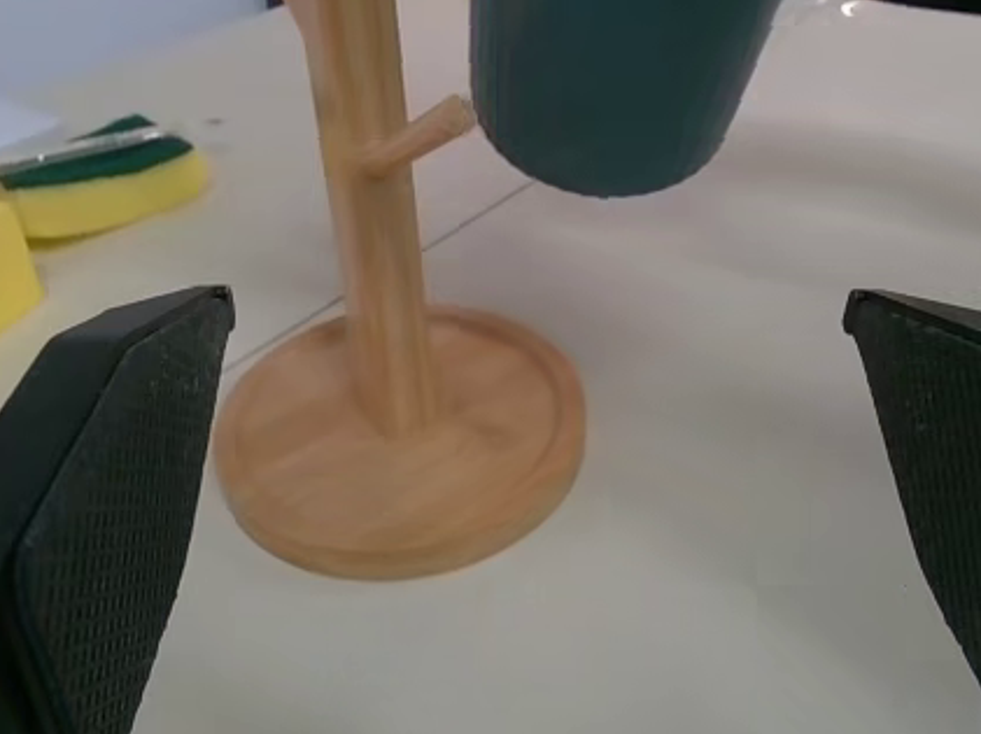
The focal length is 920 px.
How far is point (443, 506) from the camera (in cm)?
28.3
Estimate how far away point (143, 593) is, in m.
0.076
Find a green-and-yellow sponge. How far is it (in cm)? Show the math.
Pixel: (99, 192)
Edge pixels: (95, 154), (112, 226)
Size in the image = √((112 - 95)² + (226 - 154)²) = 74 px
True size ≈ 3.8 cm
Distance = focal length · true size / size in the image = 920 · 3.8 / 74 = 47.2 cm
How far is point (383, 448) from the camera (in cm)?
30.5
